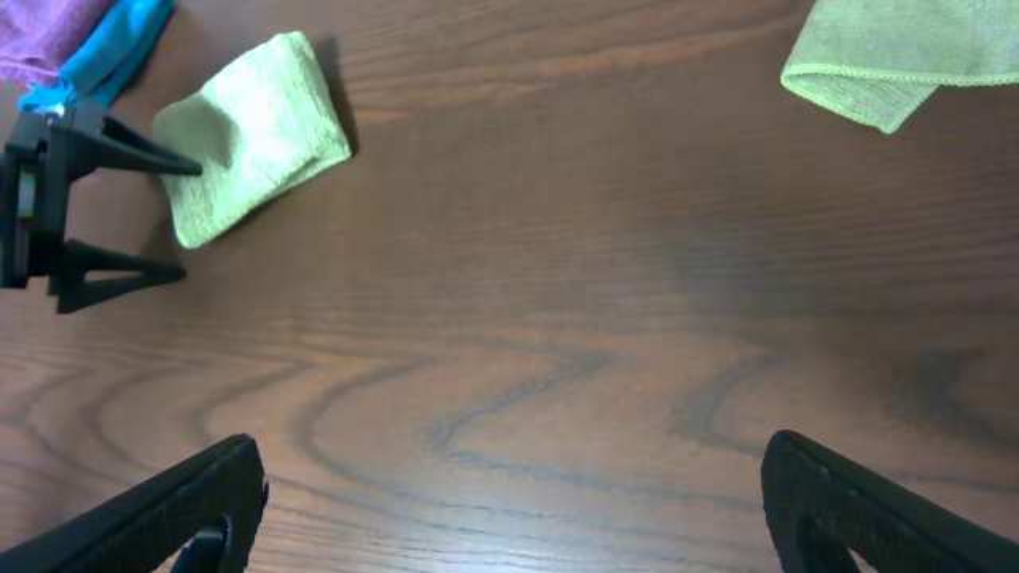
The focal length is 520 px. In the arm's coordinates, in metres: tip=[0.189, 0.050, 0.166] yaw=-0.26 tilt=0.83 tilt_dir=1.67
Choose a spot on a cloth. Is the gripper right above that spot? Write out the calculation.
Cloth: at (257, 126)
Going straight down, the gripper lands at: (635, 468)
Error right in the image: about -0.251 m
Error up in the image: about 0.233 m
Image right, in the arm's axes = (cos(yaw), sin(yaw)) = (cos(-0.26), sin(-0.26)) = (0.966, -0.257)
Image up, in the arm's axes = (-sin(yaw), cos(yaw)) = (0.257, 0.966)
Move = error right * image right + error up * image up = -0.251 * (0.966, -0.257) + 0.233 * (0.257, 0.966) = (-0.183, 0.290) m
New position = tip + move = (0.189, 0.050) + (-0.183, 0.290) = (0.006, 0.340) m
Distance to move = sqrt((-0.183)^2 + 0.290^2) = 0.343 m
Lined up (within 0.02 m)? 0.343 >= 0.02, so no
